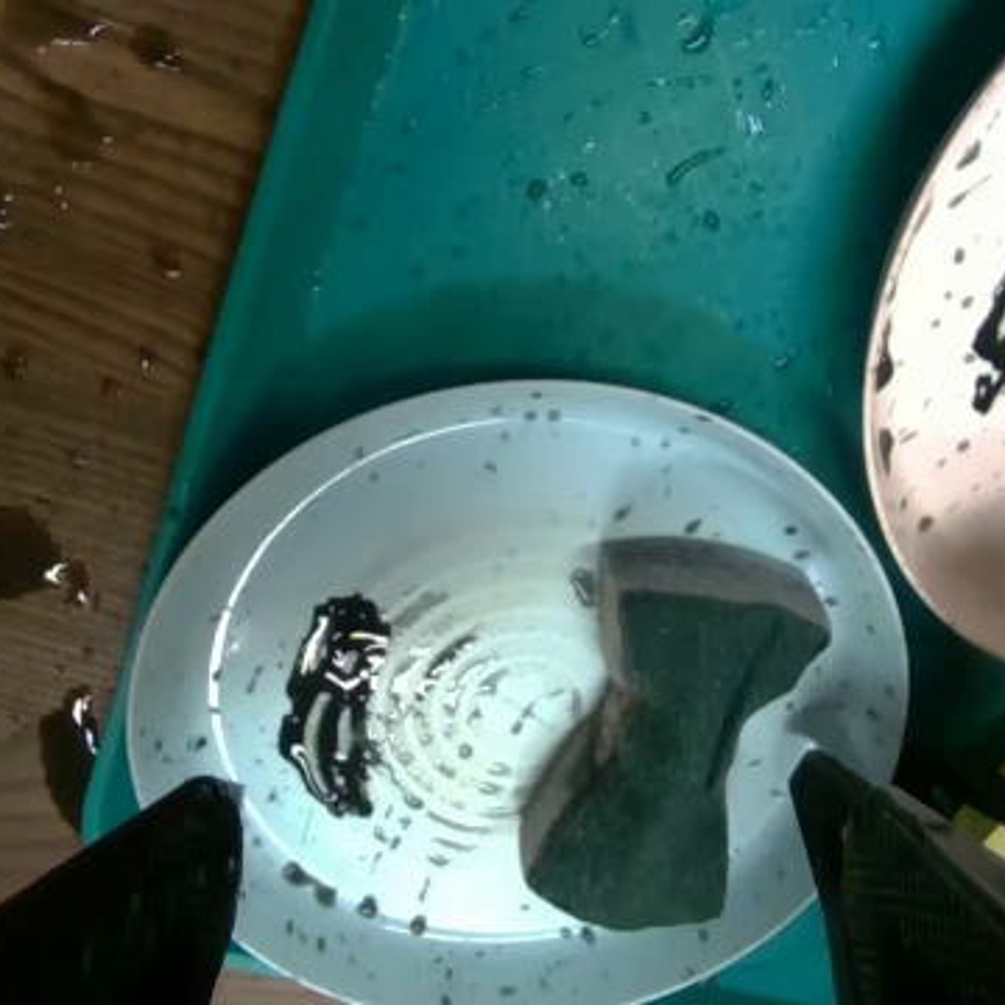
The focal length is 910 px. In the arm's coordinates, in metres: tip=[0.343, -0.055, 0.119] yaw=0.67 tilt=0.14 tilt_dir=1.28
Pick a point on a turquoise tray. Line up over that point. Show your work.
Turquoise tray: at (587, 185)
Going straight down, the gripper lands at: (477, 459)
Offset right in the image: about 0.024 m
Offset up in the image: about 0.059 m
Image right, in the arm's axes = (cos(yaw), sin(yaw)) = (cos(0.67), sin(0.67)) = (0.784, 0.621)
Image up, in the arm's axes = (-sin(yaw), cos(yaw)) = (-0.621, 0.784)
Move = offset right * image right + offset up * image up = 0.024 * (0.784, 0.621) + 0.059 * (-0.621, 0.784) = (-0.018, 0.061) m
Goal = tip + move = (0.343, -0.055) + (-0.018, 0.061) = (0.325, 0.006) m
Distance to move = sqrt((-0.018)^2 + 0.061^2) = 0.064 m
Lined up already (within 0.02 m)? 0.064 >= 0.02, so no
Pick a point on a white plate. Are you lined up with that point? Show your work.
White plate: at (445, 506)
Going straight down, the gripper lands at: (477, 459)
Offset right in the image: about -0.008 m
Offset up in the image: about -0.012 m
Image right, in the arm's axes = (cos(yaw), sin(yaw)) = (cos(0.67), sin(0.67)) = (0.784, 0.621)
Image up, in the arm's axes = (-sin(yaw), cos(yaw)) = (-0.621, 0.784)
Move = offset right * image right + offset up * image up = -0.008 * (0.784, 0.621) + (-0.012) * (-0.621, 0.784) = (0.001, -0.014) m
Goal = tip + move = (0.343, -0.055) + (0.001, -0.014) = (0.344, -0.069) m
Distance to move = sqrt(0.001^2 + (-0.014)^2) = 0.014 m
Lined up (within 0.02 m)? 0.014 < 0.02, so yes
